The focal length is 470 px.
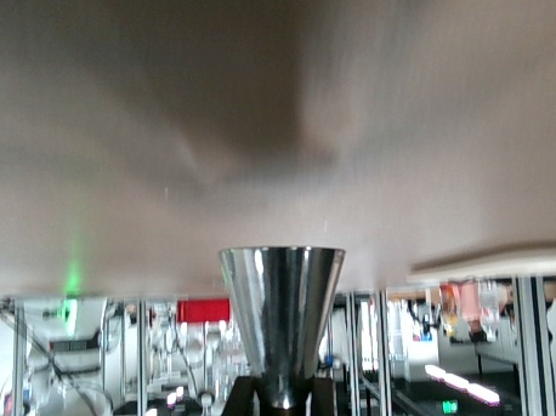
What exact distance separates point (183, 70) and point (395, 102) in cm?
4.3

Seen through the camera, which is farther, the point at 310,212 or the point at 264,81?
the point at 310,212

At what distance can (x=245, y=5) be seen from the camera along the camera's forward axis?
0.222ft

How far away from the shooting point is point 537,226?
0.924 feet

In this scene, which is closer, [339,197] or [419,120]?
[419,120]

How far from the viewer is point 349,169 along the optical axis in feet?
0.474

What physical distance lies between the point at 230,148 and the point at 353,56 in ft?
0.174

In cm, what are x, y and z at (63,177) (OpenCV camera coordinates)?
(-6.3, -0.9, 14.5)

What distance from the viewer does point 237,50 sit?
0.260ft

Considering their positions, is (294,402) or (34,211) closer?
(294,402)

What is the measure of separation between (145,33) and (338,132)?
54 mm

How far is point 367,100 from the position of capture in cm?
9.7

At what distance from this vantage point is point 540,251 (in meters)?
0.374

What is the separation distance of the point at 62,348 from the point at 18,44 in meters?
1.330

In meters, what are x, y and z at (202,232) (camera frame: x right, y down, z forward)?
(-0.040, 0.013, 0.257)

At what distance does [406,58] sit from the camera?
0.266 ft

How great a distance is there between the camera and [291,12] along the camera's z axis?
0.228 feet

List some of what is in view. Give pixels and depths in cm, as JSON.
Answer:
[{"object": "shiny metal double-cone measuring cup", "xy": [282, 319], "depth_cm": 13.2}]
